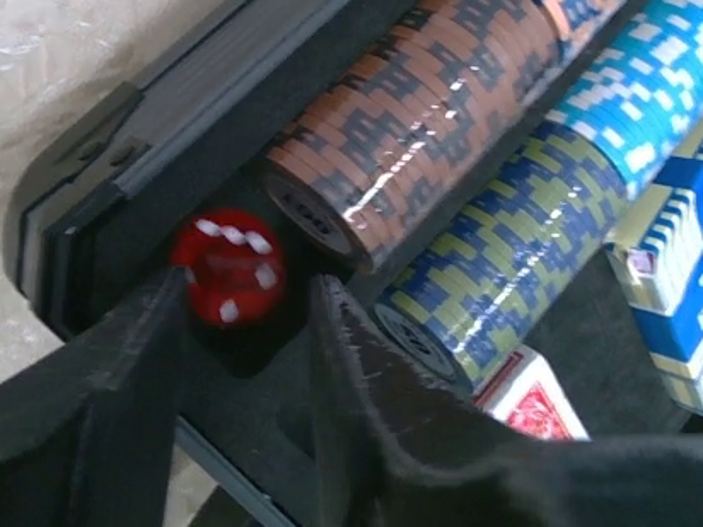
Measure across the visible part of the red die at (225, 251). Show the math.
Real span ≈ 2.5 cm
Edge pixels: (210, 214), (254, 321)
Apparent span = √((254 - 210)² + (321 - 214)²) = 116 px
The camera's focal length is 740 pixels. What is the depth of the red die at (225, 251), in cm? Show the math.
Distance = focal length × real span / apparent span = 740 × 2.5 / 116 = 15.9 cm
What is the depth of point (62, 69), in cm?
18.0
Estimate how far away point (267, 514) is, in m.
0.174
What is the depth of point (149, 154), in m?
0.141
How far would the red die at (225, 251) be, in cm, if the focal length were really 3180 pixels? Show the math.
Distance = focal length × real span / apparent span = 3180 × 2.5 / 116 = 68.5 cm
